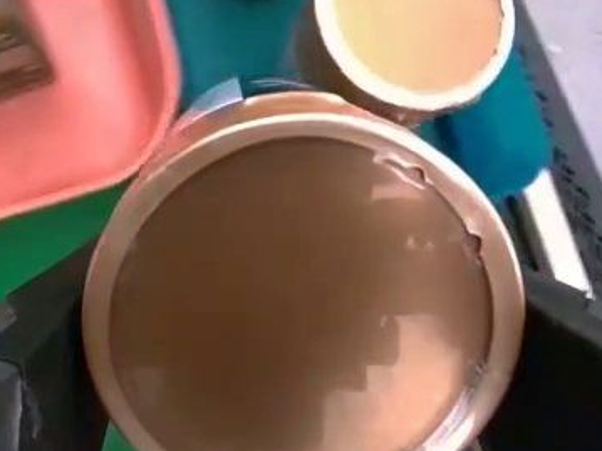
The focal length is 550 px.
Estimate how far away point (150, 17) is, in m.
0.19
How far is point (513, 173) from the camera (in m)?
0.21
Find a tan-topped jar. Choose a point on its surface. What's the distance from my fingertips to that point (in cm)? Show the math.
Where the fingertips would meet: at (280, 253), depth ≈ 10.9 cm
Tan-topped jar: at (304, 311), depth ≈ 7.4 cm
Forward = object depth - fingertip depth = 7.4 - 10.9 = -3.5 cm
Right of the fingertips ≈ 0.0 cm
Down from the fingertips ≈ 0.2 cm
Straight-line distance = sqrt(forward^2 + right^2 + down^2) = sqrt((-3.5)^2 + 0.0^2 + 0.2^2) = 3.5 cm
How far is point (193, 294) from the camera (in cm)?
7.4
